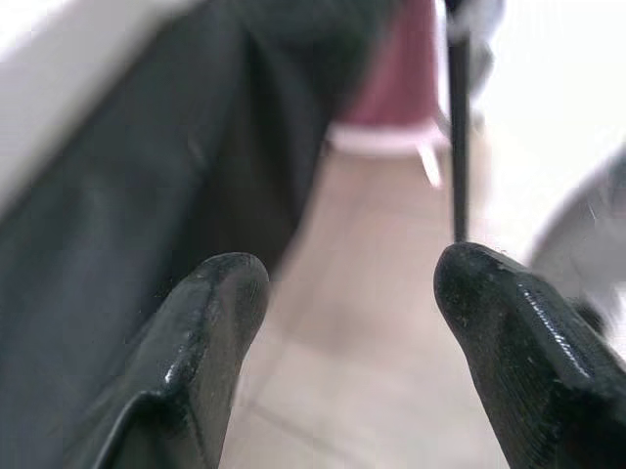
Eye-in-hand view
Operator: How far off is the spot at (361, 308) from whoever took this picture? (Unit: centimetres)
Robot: 89
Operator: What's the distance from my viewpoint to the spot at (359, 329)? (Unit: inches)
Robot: 34
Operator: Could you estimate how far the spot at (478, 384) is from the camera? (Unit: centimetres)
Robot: 8
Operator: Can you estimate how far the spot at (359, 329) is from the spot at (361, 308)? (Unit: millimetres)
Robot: 49
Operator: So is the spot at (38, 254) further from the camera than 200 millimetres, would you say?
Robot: nope
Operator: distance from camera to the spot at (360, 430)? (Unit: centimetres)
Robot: 78
